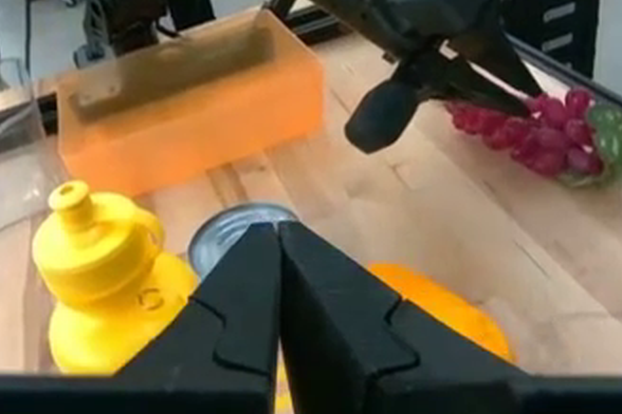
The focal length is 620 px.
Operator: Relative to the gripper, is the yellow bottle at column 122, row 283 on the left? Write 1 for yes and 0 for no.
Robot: 1
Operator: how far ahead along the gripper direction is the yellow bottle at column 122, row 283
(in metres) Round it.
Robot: Around 0.12 m
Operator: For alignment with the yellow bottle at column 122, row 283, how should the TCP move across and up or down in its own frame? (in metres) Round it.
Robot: Left: 0.05 m and down: 0.08 m
